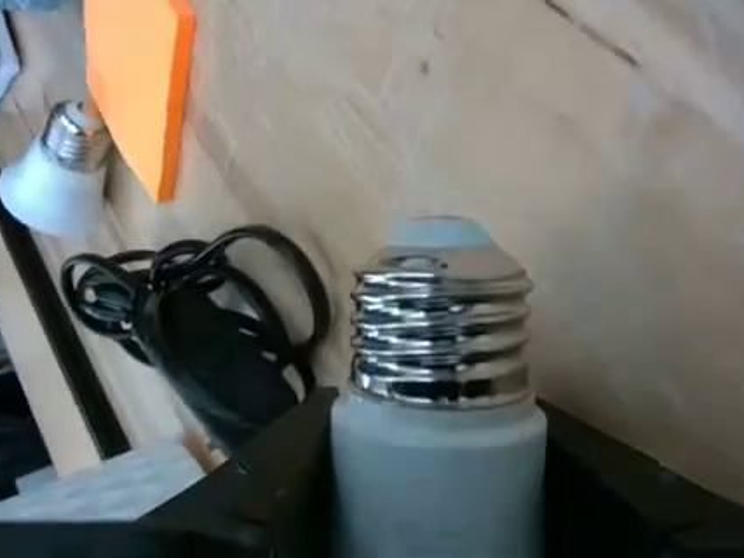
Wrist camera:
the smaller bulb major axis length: 63 mm
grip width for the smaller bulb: 40 mm
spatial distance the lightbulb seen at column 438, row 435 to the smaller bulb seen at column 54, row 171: 246 mm
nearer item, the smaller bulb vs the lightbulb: the lightbulb
